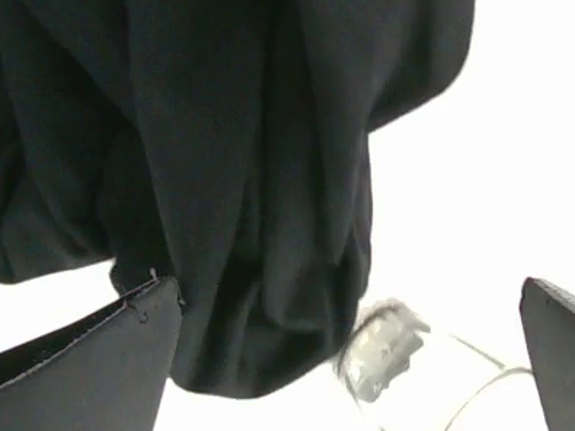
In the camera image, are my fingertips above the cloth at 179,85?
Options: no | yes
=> no
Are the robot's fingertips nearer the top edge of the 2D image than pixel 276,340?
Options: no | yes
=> yes
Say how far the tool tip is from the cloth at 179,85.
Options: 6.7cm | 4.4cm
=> 6.7cm
